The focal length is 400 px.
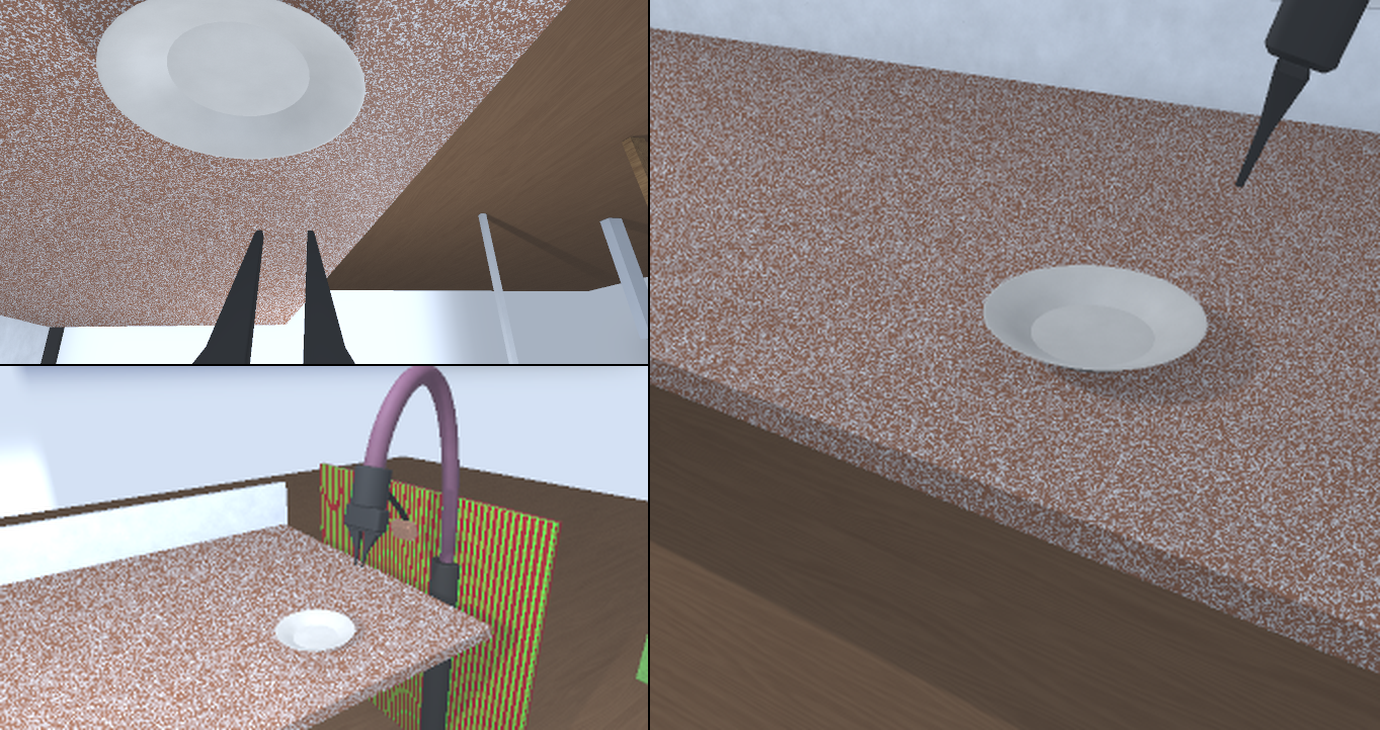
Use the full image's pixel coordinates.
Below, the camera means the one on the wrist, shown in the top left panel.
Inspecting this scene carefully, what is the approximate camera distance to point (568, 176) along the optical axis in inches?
81.22

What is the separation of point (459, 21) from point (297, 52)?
100 millimetres

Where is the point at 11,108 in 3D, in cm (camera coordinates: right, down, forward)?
(-23.8, -5.6, 30.4)

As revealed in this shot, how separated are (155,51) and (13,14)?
76mm

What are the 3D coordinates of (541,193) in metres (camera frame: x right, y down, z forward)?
(1.219, 0.060, 2.246)

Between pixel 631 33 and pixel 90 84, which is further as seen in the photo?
pixel 631 33

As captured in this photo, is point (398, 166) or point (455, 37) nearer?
point (455, 37)

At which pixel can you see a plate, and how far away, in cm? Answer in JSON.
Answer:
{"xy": [231, 76], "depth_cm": 27.2}

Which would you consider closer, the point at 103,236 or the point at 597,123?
the point at 103,236

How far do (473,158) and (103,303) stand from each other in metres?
1.57

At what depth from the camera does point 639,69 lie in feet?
4.34

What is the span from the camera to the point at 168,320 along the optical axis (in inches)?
57.17

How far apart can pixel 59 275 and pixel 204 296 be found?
1.154ft

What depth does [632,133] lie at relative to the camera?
1698 mm

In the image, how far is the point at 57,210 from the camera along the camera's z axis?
48.7 cm

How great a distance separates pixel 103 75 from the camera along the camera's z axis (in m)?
0.24

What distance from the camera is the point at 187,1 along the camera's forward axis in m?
0.20

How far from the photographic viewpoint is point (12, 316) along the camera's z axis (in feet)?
4.18
